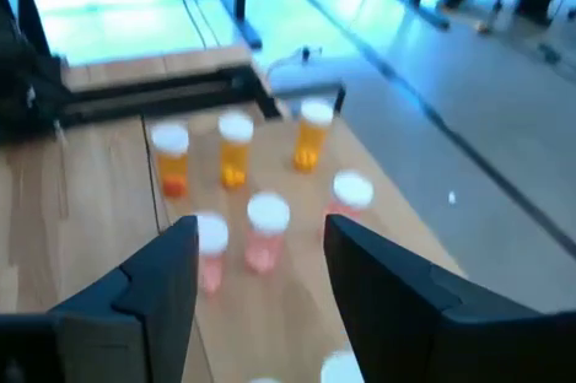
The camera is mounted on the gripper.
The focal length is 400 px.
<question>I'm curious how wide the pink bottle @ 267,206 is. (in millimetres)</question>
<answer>21mm or so.</answer>
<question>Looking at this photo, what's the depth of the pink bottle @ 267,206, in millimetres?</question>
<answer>Roughly 248mm from the viewpoint.</answer>
